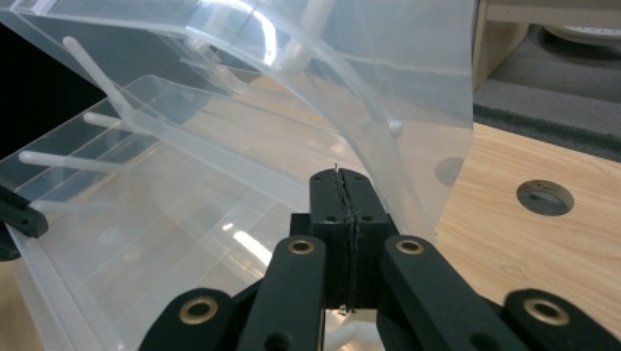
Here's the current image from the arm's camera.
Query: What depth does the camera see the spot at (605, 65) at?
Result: Somewhere near 133.8 cm.
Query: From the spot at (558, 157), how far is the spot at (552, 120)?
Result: They're about 107.4 cm apart.
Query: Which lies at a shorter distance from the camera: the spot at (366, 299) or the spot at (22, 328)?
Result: The spot at (366, 299) is nearer.
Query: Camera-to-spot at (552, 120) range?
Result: About 119.6 cm from the camera.
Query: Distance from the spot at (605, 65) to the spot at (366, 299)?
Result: Approximately 183.4 cm.
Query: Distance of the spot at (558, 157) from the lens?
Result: It's about 35.6 cm away.
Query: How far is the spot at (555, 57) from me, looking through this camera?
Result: The camera is 145.5 cm from the spot at (555, 57).
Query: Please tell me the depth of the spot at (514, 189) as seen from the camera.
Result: Looks like 34.1 cm.
